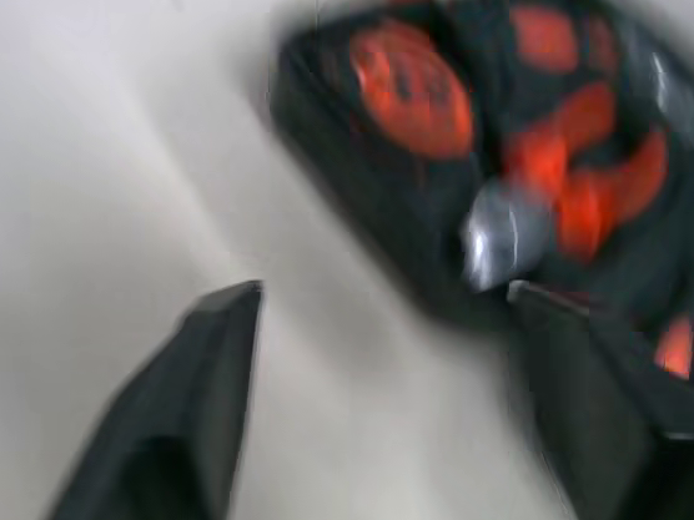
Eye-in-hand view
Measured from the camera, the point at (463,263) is 14 cm away.
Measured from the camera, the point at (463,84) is 17 cm away.
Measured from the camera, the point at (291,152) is 16 cm away.
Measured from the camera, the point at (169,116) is 16 cm away.
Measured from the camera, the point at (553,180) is 16 cm away.
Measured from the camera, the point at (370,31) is 17 cm away.
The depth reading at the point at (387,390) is 14 cm.
